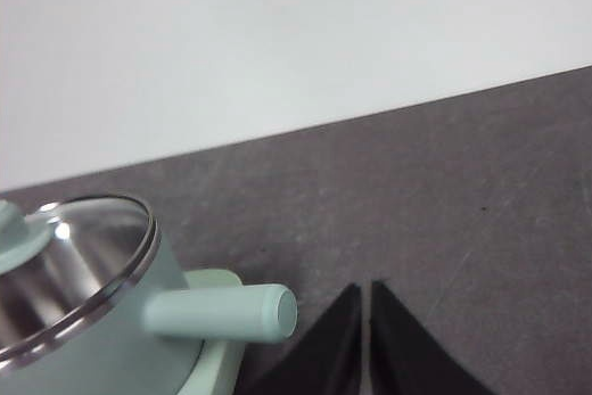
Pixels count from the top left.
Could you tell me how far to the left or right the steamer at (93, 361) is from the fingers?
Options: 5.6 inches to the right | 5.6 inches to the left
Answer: 5.6 inches to the left
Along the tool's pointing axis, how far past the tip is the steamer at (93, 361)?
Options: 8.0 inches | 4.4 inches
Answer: 4.4 inches
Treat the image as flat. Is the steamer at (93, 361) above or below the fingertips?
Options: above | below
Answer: below
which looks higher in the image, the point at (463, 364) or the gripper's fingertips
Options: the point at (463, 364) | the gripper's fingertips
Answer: the gripper's fingertips
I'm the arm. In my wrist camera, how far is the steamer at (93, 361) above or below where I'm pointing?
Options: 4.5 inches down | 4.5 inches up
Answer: 4.5 inches down
